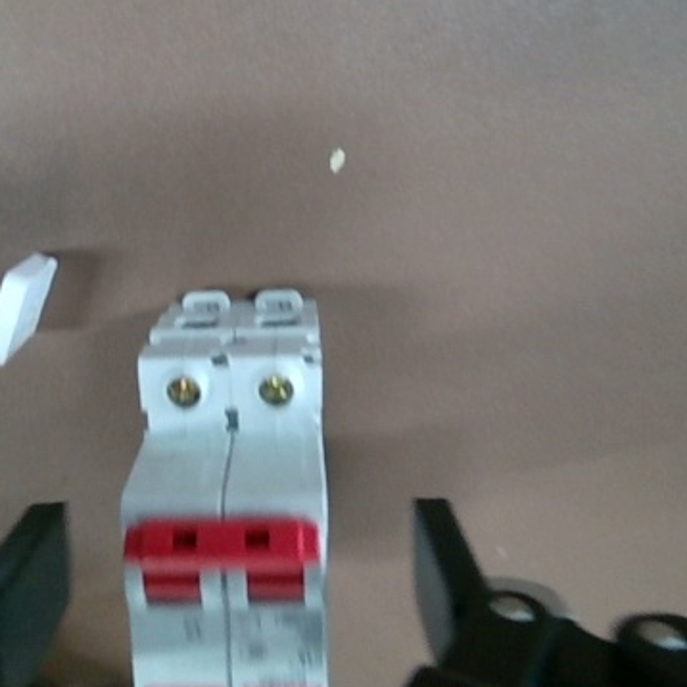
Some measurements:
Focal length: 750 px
Q: Euclidean distance, fingertips → the breaker seen at x=233, y=534?
A: My estimate: 4.2 centimeters.
